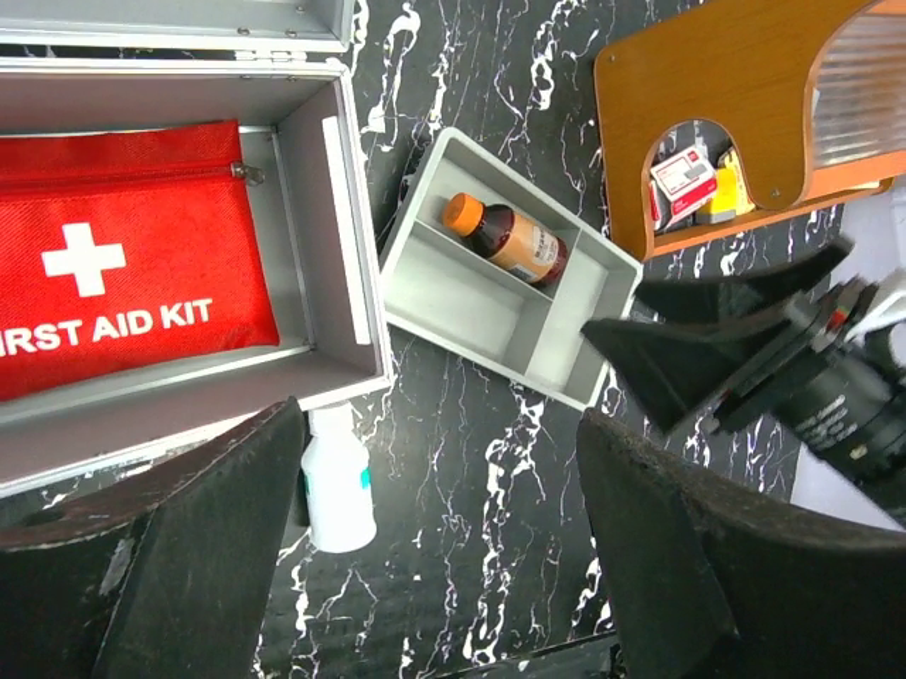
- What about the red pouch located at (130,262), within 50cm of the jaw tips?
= yes
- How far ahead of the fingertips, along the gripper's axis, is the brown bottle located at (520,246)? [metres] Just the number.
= 0.241
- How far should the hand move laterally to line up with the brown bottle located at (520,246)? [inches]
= 2.3 right
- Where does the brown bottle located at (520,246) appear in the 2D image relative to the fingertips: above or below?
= above
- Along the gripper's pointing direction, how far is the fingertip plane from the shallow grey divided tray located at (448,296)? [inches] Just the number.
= 9.0
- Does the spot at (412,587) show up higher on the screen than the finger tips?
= no
